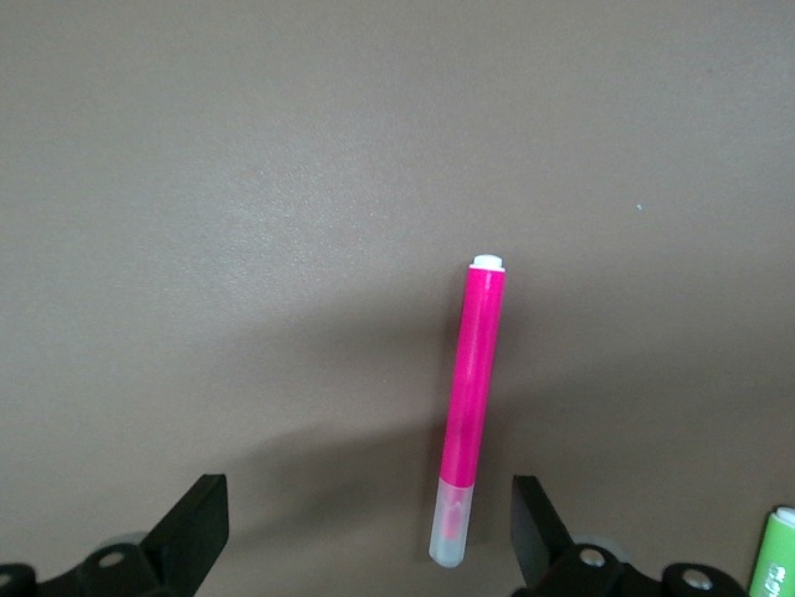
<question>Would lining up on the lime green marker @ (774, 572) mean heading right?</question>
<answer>Yes</answer>
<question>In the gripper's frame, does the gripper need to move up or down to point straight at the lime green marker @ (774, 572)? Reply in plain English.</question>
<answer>In the gripper's own frame, pointing straight at the lime green marker @ (774, 572) requires the gripper to move down.</answer>
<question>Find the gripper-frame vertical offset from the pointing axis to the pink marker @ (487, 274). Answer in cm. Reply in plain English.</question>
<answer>The TCP, moving up or down in gripper coordinates to center on the pink marker @ (487, 274), needs to go 7.1 cm up.</answer>
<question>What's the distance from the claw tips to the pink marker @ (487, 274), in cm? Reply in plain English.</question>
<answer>From the end effector fingertips to the pink marker @ (487, 274) it is 8.9 cm.</answer>
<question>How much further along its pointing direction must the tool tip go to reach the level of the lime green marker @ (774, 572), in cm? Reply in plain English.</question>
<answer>For the fingertips to be even with the lime green marker @ (774, 572), the arm must advance 5.2 cm.</answer>
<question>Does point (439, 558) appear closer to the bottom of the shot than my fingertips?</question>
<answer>Yes.</answer>
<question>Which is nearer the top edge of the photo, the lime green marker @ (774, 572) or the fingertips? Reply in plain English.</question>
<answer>The fingertips are nearer the top of the photo than the lime green marker @ (774, 572).</answer>
